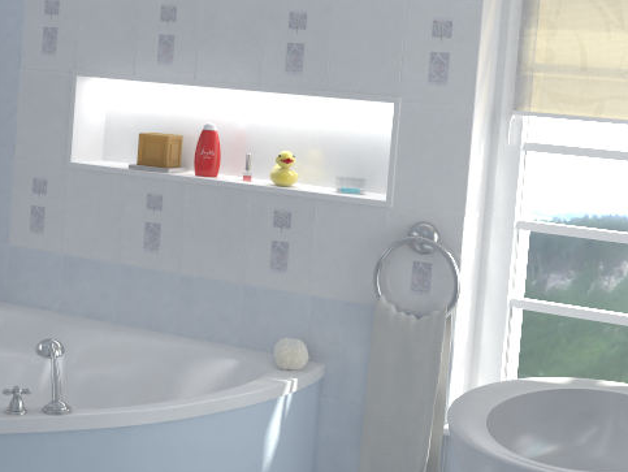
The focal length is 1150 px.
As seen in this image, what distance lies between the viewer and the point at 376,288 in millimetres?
3700

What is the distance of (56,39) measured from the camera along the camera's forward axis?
4205 millimetres

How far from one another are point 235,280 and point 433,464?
2.95ft

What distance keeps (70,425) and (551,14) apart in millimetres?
1904

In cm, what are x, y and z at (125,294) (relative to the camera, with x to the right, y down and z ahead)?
(-68, 21, 417)

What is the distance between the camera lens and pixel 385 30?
144 inches

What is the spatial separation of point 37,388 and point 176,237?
691 mm

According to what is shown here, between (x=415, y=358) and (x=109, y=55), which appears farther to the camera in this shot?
(x=109, y=55)

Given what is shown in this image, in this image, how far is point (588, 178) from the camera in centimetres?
363

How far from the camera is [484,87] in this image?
3627 millimetres

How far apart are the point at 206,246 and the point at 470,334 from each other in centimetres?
95

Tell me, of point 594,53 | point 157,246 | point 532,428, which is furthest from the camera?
point 157,246

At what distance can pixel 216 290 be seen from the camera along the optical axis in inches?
158

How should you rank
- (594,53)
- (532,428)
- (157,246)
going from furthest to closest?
(157,246) > (594,53) > (532,428)

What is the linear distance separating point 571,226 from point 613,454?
160 centimetres

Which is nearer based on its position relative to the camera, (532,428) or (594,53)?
(532,428)

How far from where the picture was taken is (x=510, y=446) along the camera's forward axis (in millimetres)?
2072

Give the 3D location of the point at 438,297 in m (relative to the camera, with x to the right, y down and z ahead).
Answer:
(0.39, 0.19, 3.67)

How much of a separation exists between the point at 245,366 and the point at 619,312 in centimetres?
122

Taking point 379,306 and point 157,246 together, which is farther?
point 157,246

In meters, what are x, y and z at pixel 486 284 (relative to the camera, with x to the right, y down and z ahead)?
(0.56, 0.16, 3.79)

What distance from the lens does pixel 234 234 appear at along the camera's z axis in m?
3.96

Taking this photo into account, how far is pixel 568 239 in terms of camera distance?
145 inches
